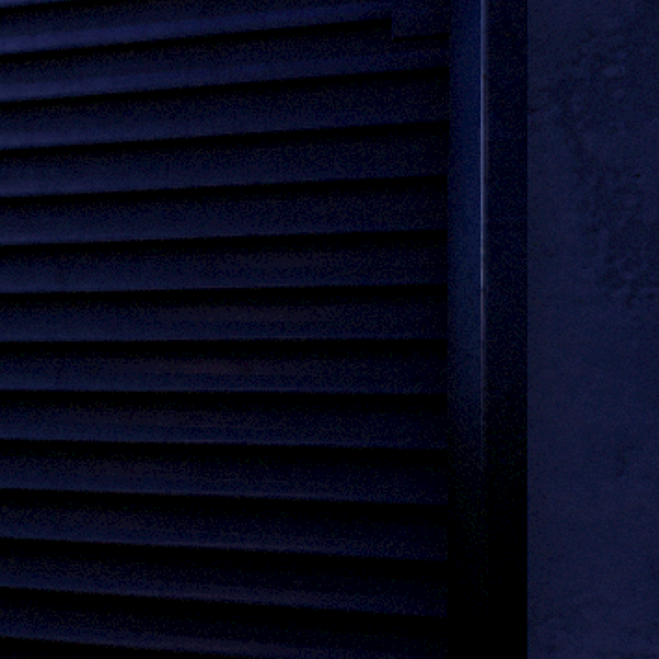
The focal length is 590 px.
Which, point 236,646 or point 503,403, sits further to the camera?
point 236,646

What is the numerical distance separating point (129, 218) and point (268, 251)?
1.29 feet

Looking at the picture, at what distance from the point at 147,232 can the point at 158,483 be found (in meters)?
0.67

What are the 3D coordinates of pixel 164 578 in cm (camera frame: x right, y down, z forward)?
(-43, 66, 145)

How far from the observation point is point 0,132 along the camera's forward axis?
1.61m

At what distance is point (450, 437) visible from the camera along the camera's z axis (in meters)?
1.48

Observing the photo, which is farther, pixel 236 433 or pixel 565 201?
pixel 236 433

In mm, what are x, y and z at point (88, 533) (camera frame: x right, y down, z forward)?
(-648, 551, 1467)

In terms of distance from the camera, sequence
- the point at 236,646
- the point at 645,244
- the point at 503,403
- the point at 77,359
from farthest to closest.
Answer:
1. the point at 77,359
2. the point at 236,646
3. the point at 645,244
4. the point at 503,403

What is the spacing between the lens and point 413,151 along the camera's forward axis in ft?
5.25

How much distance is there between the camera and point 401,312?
155cm

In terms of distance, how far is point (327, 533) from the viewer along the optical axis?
1.47 m

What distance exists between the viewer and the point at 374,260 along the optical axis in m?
1.56

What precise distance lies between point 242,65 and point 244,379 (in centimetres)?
83

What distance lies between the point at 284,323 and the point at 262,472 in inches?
15.2

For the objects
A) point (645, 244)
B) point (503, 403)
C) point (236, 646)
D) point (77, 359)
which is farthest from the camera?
point (77, 359)

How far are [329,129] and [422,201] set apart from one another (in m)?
0.30

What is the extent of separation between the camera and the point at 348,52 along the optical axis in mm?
1635

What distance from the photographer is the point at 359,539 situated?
1473mm

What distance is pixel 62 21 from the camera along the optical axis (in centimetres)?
165

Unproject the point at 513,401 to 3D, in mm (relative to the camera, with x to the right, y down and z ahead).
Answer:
(335, 144, 1187)

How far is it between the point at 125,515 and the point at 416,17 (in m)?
1.46

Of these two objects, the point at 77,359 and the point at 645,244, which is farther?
the point at 77,359
